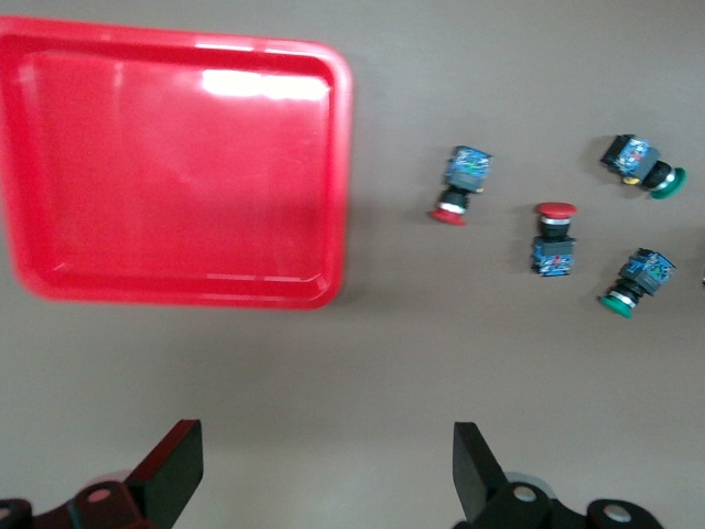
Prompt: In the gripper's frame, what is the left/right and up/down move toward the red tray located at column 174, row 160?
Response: left 0.176 metres, then up 0.149 metres

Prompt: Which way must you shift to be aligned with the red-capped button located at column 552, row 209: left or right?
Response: right

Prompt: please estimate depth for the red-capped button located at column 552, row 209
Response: 0.450 metres

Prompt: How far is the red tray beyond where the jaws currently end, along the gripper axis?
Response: 0.284 metres

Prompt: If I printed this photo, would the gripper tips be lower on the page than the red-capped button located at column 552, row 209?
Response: yes

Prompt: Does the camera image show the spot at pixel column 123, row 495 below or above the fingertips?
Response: below

